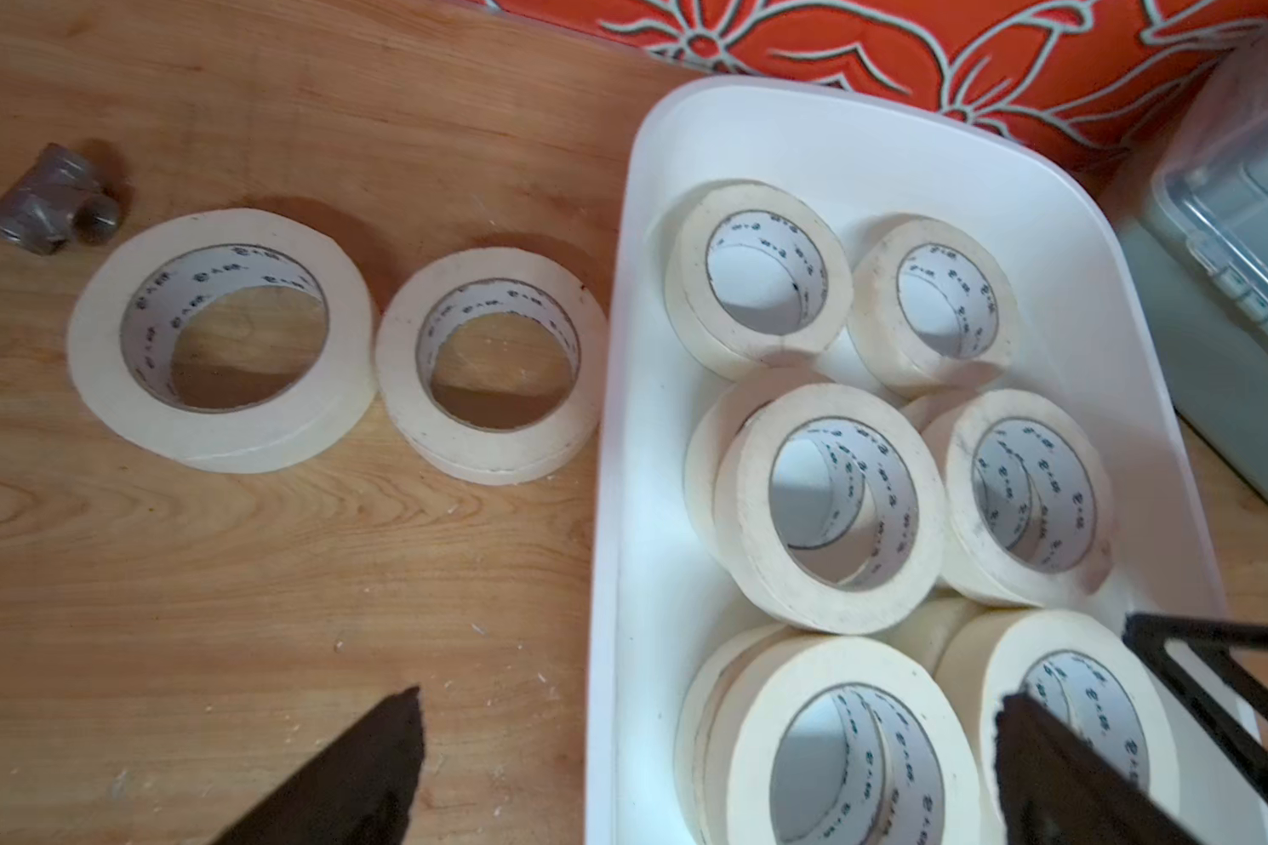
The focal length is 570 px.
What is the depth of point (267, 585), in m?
0.27
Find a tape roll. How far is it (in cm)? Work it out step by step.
Location: (194, 258)
Edges: (216, 211), (224, 472)
Span in the image = sqrt((224 - 216)**2 + (472 - 211)**2) = 261 px
Real span ~ 12.0 cm
Depth = focal length * real span / span in the image = 570 * 12.0 / 261 = 26.2 cm
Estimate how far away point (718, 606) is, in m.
0.32
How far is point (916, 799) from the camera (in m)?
0.26
